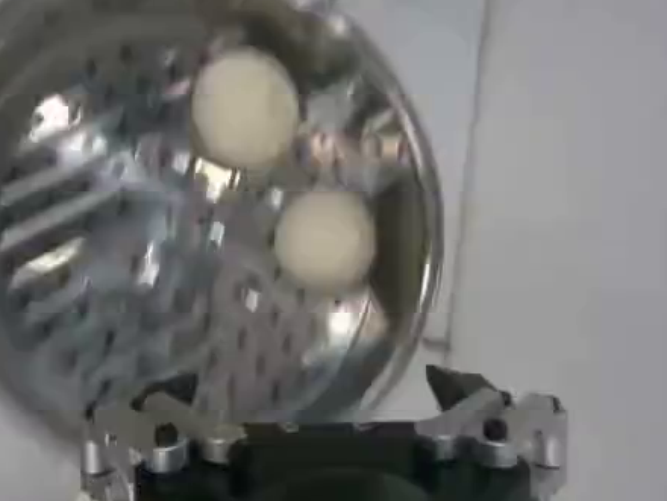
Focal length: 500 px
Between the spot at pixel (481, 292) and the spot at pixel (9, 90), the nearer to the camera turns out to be the spot at pixel (9, 90).
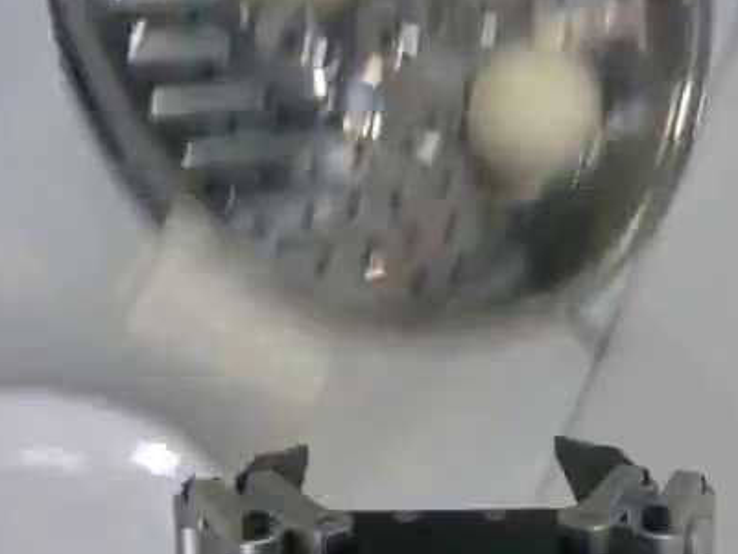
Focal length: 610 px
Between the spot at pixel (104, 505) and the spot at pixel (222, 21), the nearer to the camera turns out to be the spot at pixel (222, 21).
